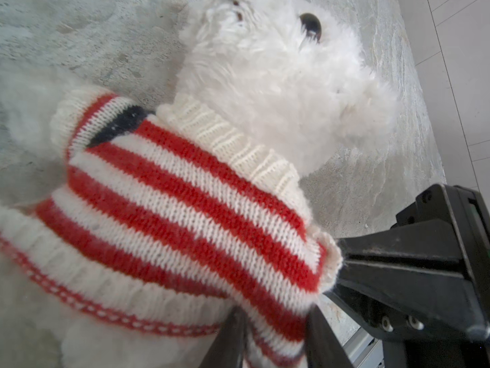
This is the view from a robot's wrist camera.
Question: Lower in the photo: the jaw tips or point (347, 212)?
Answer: The jaw tips are lower in the photo.

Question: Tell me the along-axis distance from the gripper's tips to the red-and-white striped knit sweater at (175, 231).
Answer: 9 millimetres in the pointing direction.

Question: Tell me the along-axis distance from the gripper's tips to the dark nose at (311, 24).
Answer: 84 millimetres in the pointing direction.

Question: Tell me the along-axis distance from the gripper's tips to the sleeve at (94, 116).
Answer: 48 millimetres in the pointing direction.

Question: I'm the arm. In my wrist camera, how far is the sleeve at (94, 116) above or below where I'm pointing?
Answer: Around 68 millimetres up, I think.

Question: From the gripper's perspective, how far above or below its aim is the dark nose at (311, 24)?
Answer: Jog 106 millimetres up.

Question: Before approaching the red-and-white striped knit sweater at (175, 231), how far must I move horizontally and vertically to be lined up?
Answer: I'd say 36 millimetres left and 35 millimetres up.

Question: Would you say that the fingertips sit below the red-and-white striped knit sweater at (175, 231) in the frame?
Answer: Yes.

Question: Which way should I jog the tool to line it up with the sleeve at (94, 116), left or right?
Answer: The sleeve at (94, 116)? left.

